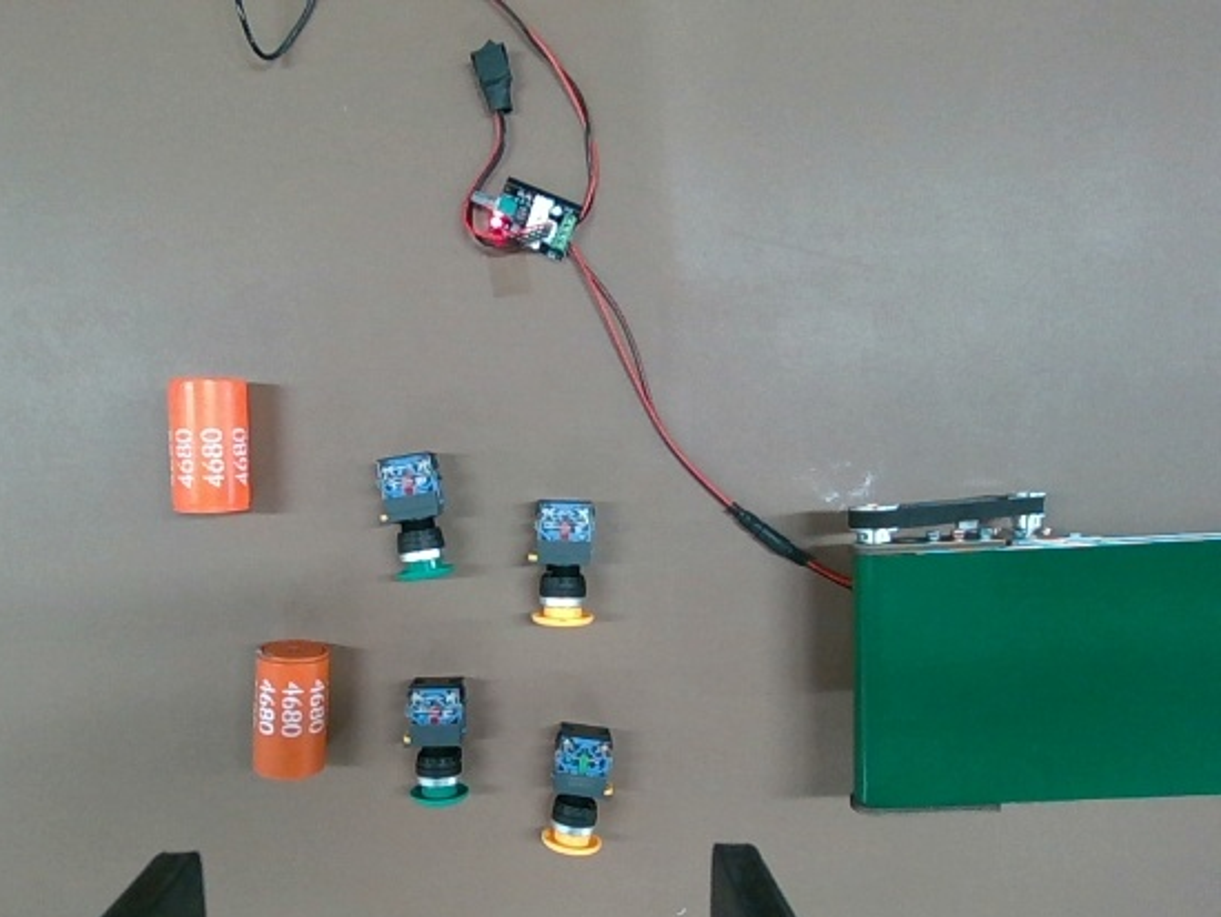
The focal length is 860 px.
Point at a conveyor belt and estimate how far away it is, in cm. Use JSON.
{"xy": [1044, 669], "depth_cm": 48.1}
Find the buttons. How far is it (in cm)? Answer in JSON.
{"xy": [438, 713], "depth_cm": 54.2}
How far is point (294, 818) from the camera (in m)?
0.585
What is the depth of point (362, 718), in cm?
57.5
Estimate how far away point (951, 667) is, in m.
0.484
